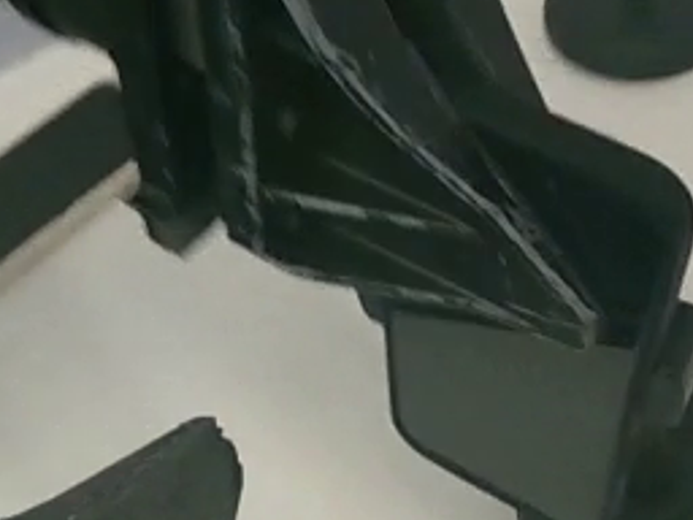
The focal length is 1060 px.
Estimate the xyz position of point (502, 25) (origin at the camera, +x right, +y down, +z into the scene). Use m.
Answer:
(0.034, -0.050, 0.226)

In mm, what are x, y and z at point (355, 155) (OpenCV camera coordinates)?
(3, -22, 228)

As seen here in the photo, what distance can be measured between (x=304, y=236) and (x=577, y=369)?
7.1cm

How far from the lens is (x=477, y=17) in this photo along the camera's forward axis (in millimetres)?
222

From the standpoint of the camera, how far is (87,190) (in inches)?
24.02

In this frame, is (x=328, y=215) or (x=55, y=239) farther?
(x=55, y=239)

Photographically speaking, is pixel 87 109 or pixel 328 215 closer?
pixel 328 215

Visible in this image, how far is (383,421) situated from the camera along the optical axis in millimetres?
489

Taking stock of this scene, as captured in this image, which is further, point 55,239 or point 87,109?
point 87,109

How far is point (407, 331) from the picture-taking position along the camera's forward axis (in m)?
0.282

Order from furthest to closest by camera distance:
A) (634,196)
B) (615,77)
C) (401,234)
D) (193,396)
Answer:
(615,77) → (193,396) → (401,234) → (634,196)

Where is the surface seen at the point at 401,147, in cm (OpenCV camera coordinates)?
(1.2, -2.2, 21.5)

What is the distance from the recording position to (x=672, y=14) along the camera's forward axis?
0.597 metres

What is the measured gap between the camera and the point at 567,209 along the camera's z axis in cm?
21.4

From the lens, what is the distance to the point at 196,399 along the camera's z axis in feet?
1.710

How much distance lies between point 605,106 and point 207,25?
0.416m

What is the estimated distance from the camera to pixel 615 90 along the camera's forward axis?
59.0cm

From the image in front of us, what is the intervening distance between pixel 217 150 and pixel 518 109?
6.4 centimetres

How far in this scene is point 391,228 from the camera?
0.778 ft

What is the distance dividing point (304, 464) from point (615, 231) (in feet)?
0.985

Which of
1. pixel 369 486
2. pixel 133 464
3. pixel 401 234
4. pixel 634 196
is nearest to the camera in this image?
pixel 133 464

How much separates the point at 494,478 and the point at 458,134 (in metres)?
0.122

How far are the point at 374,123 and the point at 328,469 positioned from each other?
29.0cm
